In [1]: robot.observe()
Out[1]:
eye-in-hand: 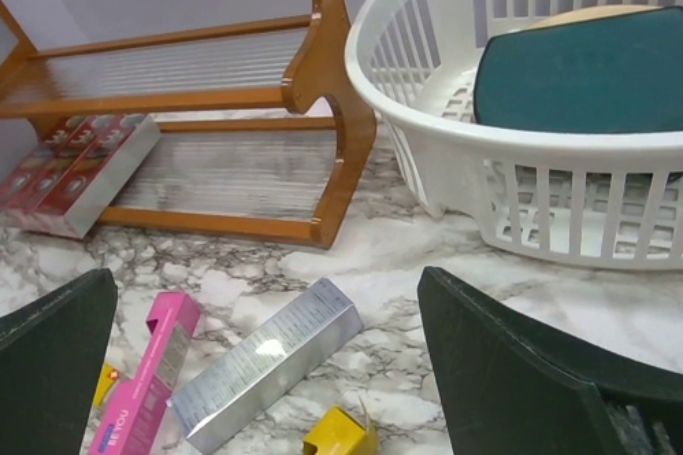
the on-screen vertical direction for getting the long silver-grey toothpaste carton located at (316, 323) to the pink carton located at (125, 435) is down
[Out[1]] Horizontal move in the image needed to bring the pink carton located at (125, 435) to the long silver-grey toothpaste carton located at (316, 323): right.
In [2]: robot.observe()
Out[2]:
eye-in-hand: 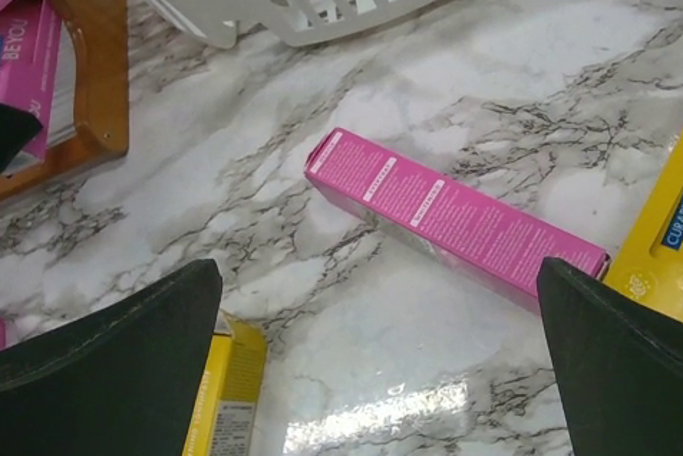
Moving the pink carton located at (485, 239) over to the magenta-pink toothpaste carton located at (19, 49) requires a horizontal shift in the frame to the left.
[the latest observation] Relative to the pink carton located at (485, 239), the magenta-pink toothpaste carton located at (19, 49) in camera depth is farther.
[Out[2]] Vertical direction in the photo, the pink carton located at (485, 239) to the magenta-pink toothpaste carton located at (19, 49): up.
